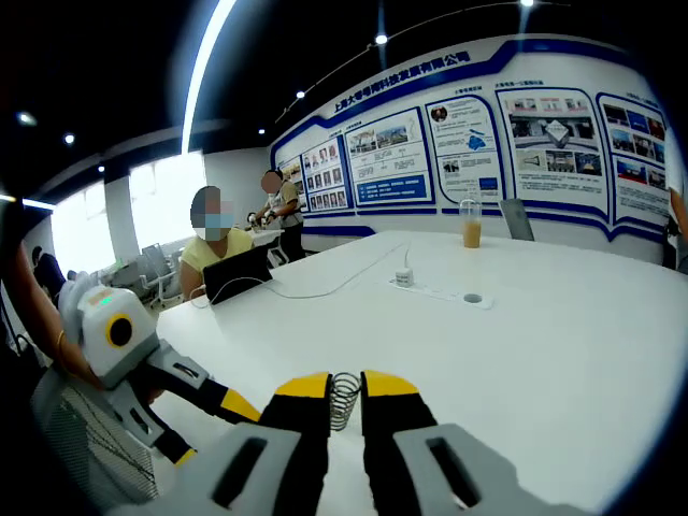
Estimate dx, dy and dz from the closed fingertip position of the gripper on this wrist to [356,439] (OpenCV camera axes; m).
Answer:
(0.005, 0.115, 0.056)

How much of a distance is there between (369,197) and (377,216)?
0.28m

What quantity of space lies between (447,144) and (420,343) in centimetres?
212.9

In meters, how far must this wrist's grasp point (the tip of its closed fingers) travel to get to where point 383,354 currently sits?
0.20

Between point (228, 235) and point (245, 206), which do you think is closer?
point (228, 235)

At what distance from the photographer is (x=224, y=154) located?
384.7 cm

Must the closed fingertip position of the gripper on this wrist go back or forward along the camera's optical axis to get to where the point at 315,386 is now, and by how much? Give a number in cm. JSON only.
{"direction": "back", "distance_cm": 4.1}

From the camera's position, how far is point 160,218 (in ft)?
10.62

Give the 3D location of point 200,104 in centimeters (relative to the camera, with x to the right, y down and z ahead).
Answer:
(-227.2, -248.8, 225.4)

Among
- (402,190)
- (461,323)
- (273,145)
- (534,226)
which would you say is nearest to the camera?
(461,323)

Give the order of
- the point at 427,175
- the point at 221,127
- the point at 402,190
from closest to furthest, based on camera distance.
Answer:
the point at 427,175
the point at 402,190
the point at 221,127

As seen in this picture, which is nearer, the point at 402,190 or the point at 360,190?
the point at 402,190

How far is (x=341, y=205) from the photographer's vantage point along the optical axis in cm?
326.2

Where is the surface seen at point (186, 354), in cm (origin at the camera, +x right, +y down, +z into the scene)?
(-32.4, 17.8, 34.5)

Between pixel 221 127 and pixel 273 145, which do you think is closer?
pixel 221 127

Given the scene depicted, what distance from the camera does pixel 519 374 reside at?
20.1cm

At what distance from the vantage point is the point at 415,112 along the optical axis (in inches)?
73.85

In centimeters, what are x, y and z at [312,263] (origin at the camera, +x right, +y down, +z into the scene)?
(-13.3, -0.7, 84.5)

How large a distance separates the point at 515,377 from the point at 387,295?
33.2 cm

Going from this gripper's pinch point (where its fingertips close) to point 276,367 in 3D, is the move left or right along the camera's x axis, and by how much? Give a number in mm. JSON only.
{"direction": "left", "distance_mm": 113}

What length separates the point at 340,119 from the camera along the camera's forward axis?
2651mm

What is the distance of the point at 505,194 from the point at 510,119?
68.7cm

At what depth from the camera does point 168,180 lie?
3.18 metres

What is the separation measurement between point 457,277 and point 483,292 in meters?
0.10

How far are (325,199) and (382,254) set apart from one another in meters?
2.90

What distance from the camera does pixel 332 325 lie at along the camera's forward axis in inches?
16.18

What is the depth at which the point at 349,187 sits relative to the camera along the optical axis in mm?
2997
